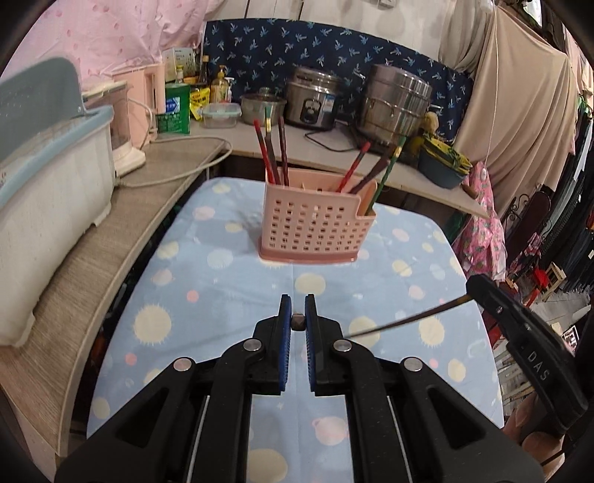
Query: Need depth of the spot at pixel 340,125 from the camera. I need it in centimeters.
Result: Maybe 107 cm.
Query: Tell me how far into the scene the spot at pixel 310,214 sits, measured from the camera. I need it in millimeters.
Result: Around 332 mm.
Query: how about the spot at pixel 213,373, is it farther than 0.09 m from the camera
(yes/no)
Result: no
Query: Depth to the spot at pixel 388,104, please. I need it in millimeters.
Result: The camera is 674 mm from the spot at pixel 388,104.
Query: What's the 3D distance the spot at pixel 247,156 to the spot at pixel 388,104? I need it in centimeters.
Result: About 54 cm.
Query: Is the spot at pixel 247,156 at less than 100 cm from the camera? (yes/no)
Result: yes
